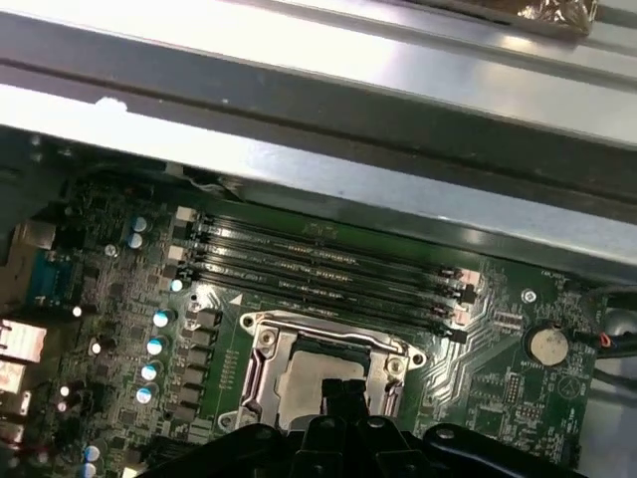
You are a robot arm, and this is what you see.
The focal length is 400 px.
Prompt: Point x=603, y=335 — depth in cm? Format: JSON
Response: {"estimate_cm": 19.3}

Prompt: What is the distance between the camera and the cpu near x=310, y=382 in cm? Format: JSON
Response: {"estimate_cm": 20.5}

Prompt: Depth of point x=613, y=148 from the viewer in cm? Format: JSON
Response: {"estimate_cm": 6.5}

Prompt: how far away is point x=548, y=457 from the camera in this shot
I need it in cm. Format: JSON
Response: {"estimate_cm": 21.3}

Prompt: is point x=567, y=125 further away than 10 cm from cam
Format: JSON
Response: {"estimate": true}

